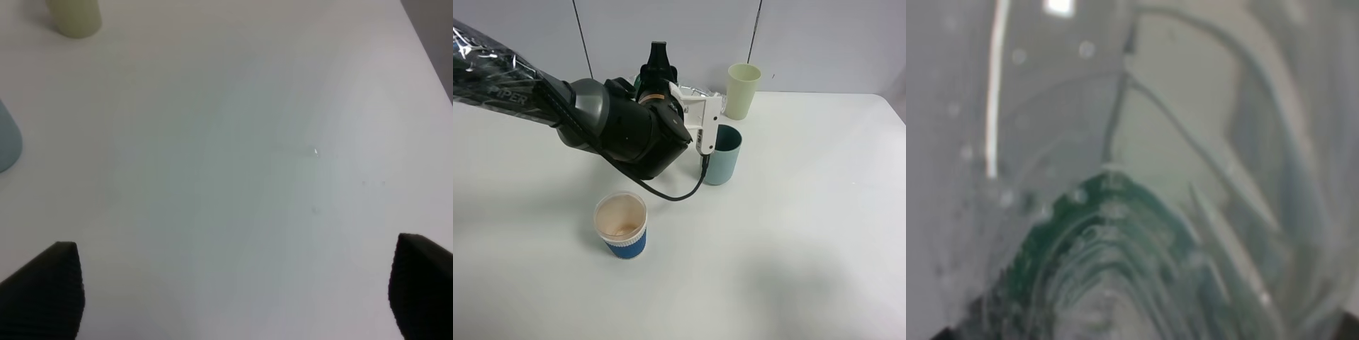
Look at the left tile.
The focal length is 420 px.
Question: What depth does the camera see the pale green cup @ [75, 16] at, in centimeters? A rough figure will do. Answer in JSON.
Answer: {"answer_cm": 51}

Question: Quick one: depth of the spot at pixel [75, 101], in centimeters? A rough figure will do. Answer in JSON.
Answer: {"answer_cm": 48}

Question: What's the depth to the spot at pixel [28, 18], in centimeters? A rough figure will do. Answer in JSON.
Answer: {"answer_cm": 57}

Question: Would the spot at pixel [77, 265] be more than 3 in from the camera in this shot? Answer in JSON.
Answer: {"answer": true}

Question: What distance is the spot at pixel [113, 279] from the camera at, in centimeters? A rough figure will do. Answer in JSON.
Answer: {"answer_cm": 35}

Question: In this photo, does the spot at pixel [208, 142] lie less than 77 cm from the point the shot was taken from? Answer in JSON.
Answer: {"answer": true}

